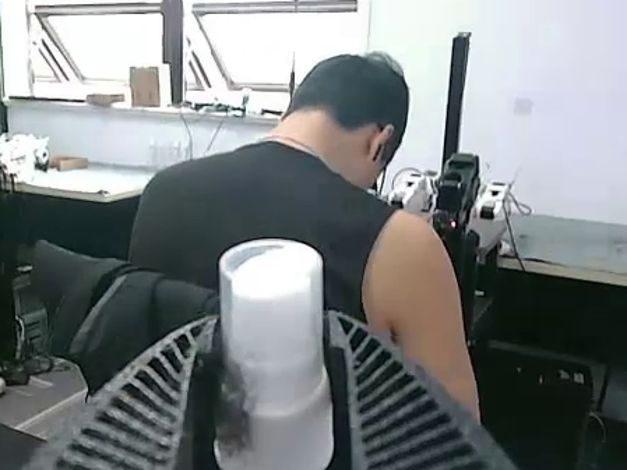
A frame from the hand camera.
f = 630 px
camera-nearest of the point at x=27, y=416 and the point at x=560, y=243: point at x=560, y=243
the point at x=377, y=236 distance to camera (m): 0.72
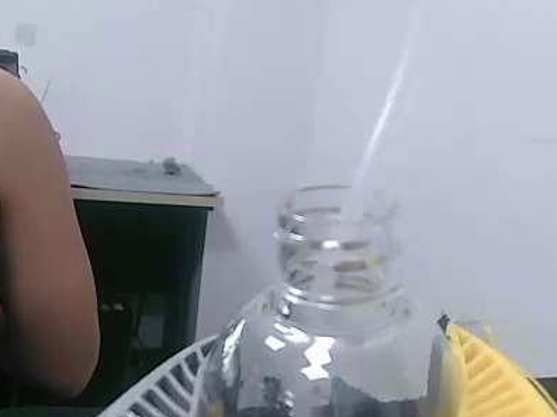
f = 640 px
camera-nearest of the point at x=273, y=20 and the point at x=502, y=212: point at x=502, y=212
the point at x=125, y=3 distance to camera (m): 1.65
